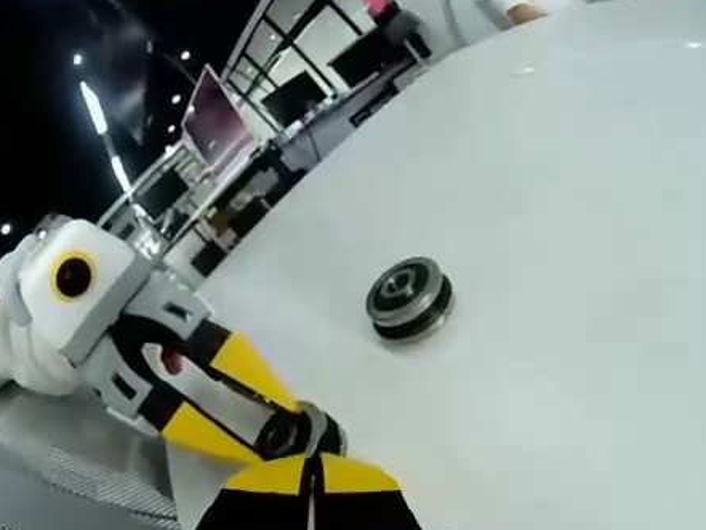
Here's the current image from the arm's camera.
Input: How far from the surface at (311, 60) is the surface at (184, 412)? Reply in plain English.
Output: The distance from the surface at (184, 412) to the surface at (311, 60) is 4.228 meters.
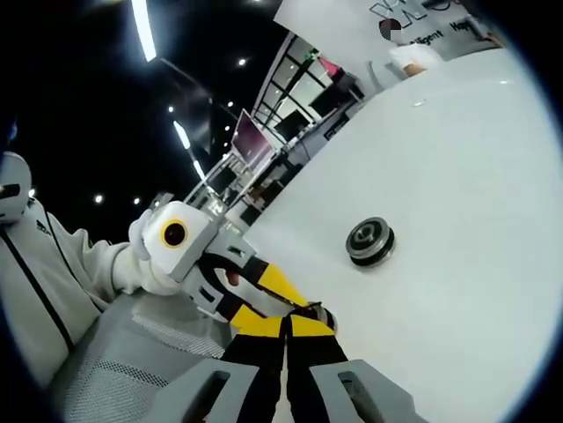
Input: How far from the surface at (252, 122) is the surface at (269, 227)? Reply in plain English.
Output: The distance from the surface at (269, 227) to the surface at (252, 122) is 0.491 meters.
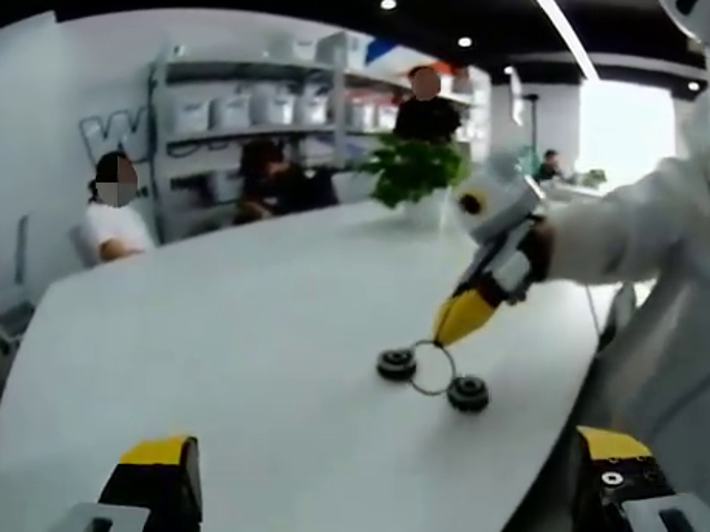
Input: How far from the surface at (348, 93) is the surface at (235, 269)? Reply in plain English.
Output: The distance from the surface at (235, 269) to the surface at (348, 93) is 2.926 meters.
